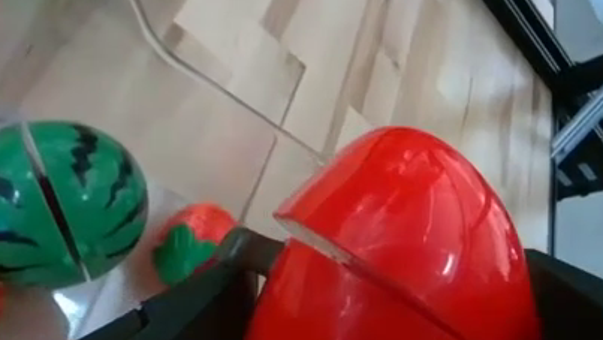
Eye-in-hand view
**Question:** Determine whether the split toy watermelon is within 160 mm of the end-effector fingertips. Yes or no?
**Answer:** yes

**Question:** How far left or right of the fingertips is the small strawberry? Use a full sentence.
**Answer:** The off-center distance of the small strawberry from the gripper centerline is 73 mm to the left.

**Question:** How far does the hand need to go straight ahead to be even with the small strawberry? Use a full sentence.
**Answer:** For the fingertips to be even with the small strawberry, the arm must advance 85 mm.

